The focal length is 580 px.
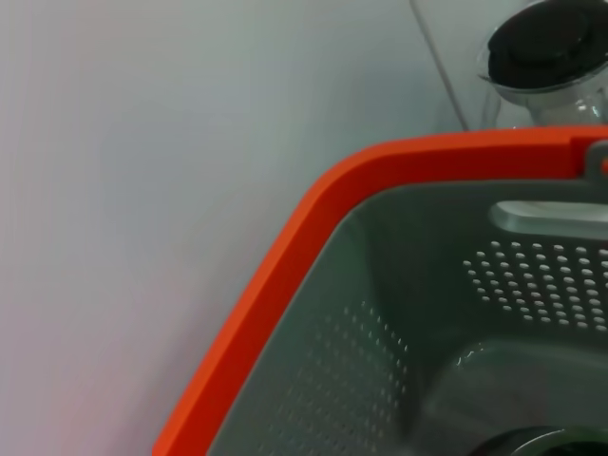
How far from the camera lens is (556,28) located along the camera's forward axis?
0.367 metres

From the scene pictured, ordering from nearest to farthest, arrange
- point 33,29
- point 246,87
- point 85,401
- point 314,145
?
point 33,29 → point 85,401 → point 246,87 → point 314,145

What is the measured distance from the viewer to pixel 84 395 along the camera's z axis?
0.789 ft

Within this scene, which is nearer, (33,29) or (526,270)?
(33,29)

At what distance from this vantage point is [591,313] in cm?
32.0

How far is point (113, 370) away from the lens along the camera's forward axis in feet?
0.819

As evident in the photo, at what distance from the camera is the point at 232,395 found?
0.264 metres

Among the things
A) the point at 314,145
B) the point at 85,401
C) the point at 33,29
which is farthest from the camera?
the point at 314,145

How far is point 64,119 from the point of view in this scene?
0.219 meters

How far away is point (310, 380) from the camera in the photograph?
0.299 metres

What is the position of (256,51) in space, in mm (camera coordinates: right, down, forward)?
(-21, -90, 290)

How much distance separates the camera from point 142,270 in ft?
0.835

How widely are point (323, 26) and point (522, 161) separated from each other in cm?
14.4

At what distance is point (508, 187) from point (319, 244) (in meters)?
0.092

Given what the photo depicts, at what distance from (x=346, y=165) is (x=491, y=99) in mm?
196

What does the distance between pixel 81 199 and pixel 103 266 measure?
0.029 meters

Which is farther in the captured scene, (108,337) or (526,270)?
(526,270)

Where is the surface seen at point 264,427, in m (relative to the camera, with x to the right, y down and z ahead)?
(-0.016, 0.093, 0.278)

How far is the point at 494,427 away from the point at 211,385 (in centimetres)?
20.3

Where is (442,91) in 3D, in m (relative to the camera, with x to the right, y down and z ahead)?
(0.108, -0.106, 0.436)

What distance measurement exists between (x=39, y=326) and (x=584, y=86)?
0.325 m

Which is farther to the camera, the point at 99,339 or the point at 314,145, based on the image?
the point at 314,145

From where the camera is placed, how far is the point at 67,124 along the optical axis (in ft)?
0.724
